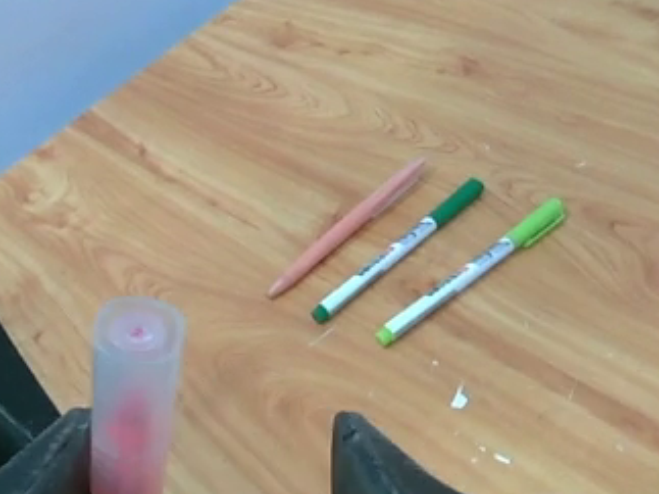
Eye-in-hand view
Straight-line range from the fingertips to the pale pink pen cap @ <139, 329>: 4.1 centimetres.
